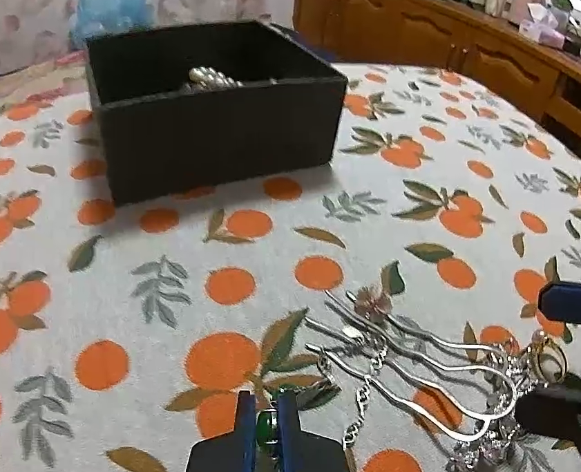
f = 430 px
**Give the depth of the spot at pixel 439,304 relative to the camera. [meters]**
0.182 m.

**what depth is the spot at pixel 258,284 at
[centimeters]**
17.6 cm.

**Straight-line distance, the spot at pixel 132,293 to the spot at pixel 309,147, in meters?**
0.126 m.

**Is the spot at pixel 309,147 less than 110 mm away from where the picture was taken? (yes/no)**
No.

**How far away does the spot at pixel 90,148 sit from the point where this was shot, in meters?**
0.242 m.

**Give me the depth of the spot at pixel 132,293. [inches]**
6.5 in.

